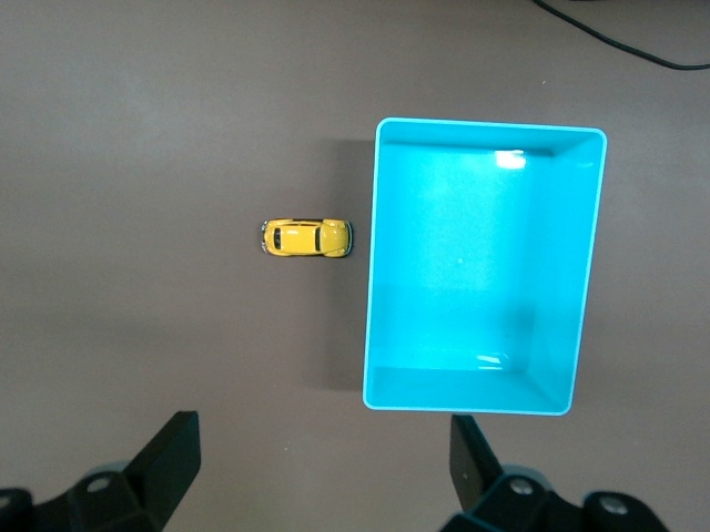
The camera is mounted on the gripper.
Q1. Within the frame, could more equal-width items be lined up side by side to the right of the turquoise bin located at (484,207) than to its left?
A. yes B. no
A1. B. no

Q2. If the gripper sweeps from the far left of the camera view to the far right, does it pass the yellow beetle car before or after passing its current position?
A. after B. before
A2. B. before

